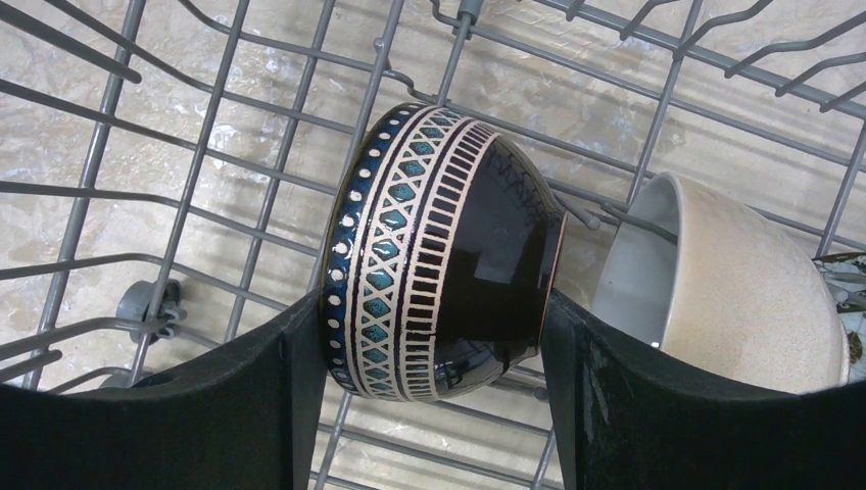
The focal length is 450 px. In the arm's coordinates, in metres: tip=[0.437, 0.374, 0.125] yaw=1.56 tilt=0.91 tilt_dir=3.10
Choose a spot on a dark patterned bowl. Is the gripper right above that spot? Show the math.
Dark patterned bowl: pixel (439, 265)
Where the gripper would land: (436, 297)
Error right in the picture ~ 0.001 m
Error up in the picture ~ 0.012 m
Picture right, in the arm's axes = (cos(yaw), sin(yaw)) = (cos(1.56), sin(1.56)) = (0.011, 1.000)
Picture up, in the arm's axes = (-sin(yaw), cos(yaw)) = (-1.000, 0.011)
Move = error right * picture right + error up * picture up = 0.001 * (0.011, 1.000) + 0.012 * (-1.000, 0.011) = (-0.012, 0.001) m
Goal = tip + move = (0.437, 0.374) + (-0.012, 0.001) = (0.425, 0.375) m
Length of the move = sqrt((-0.012)**2 + 0.001**2) = 0.012 m
Lined up (within 0.02 m)? 0.012 < 0.02, so yes
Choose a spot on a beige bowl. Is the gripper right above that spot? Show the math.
Beige bowl: pixel (735, 285)
Where the gripper would land: (436, 297)
Error right in the picture ~ 0.081 m
Error up in the picture ~ 0.006 m
Picture right, in the arm's axes = (cos(yaw), sin(yaw)) = (cos(1.56), sin(1.56)) = (0.011, 1.000)
Picture up, in the arm's axes = (-sin(yaw), cos(yaw)) = (-1.000, 0.011)
Move = error right * picture right + error up * picture up = 0.081 * (0.011, 1.000) + 0.006 * (-1.000, 0.011) = (-0.005, 0.081) m
Goal = tip + move = (0.437, 0.374) + (-0.005, 0.081) = (0.432, 0.455) m
Length of the move = sqrt((-0.005)**2 + 0.081**2) = 0.081 m
Lined up (within 0.02 m)? 0.081 >= 0.02, so no
